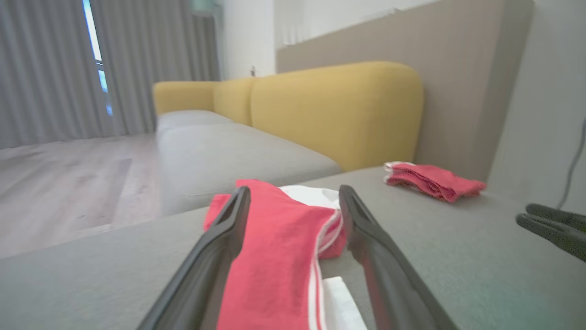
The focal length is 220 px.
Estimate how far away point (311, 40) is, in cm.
139.9
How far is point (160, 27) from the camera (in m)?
2.806
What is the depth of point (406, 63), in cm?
89.1
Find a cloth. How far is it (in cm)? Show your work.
Location: (428, 178)
Opposite edges: (384, 167), (479, 194)
Size in pixels = √((479 − 384)² + (194 − 167)²) = 99 px
Actual size ≈ 20.0 cm
Depth = focal length × actual size ÷ size in pixels = 220 × 20.0 ÷ 99 = 44.4 cm
